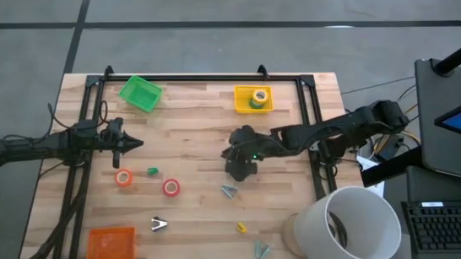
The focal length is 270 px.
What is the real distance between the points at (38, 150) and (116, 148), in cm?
23.5
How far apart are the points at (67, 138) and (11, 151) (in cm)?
15.7
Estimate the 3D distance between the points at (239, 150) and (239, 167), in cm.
5.3
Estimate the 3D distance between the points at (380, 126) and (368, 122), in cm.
3.7
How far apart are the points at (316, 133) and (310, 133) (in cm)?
1.4
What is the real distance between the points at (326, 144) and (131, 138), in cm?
66.0
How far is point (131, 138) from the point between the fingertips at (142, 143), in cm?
4.3
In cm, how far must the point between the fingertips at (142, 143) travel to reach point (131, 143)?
4.3
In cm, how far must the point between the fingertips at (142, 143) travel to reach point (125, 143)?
6.8
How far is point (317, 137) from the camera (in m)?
0.706
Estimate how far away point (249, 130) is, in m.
0.885
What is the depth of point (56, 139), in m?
0.852
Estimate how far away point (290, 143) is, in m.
0.727
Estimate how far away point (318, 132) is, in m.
0.708
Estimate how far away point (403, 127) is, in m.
0.670
